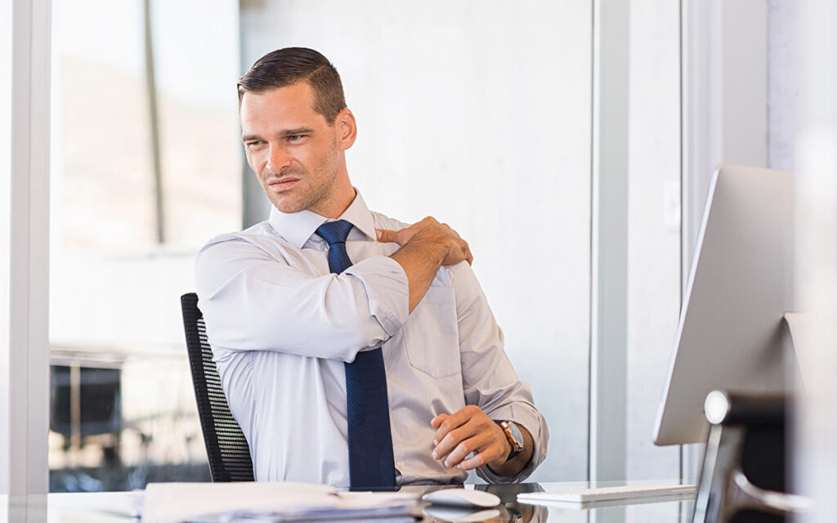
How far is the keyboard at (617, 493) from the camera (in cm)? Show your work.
Endpoints: (517, 500), (695, 489)
Real span ≈ 22.6 cm
Apparent span = √((695 − 517)² + (500 − 489)²) = 178 px
Focal length ≈ 2040 px
Depth = focal length × real span / apparent span = 2040 × 22.6 / 178 = 259.0 cm
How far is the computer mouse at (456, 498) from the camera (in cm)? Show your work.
Endpoints: (422, 495), (500, 500)
Real span ≈ 9.4 cm
Apparent span = √((500 − 422)² + (500 − 495)²) = 78 px
Depth = focal length × real span / apparent span = 2040 × 9.4 / 78 = 245.8 cm
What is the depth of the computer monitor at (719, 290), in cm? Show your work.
Endpoints: (761, 167), (697, 443)
Real span ≈ 33.6 cm
Apparent span = √((761 − 697)² + (443 − 167)²) = 283 px
Depth = focal length × real span / apparent span = 2040 × 33.6 / 283 = 242.2 cm
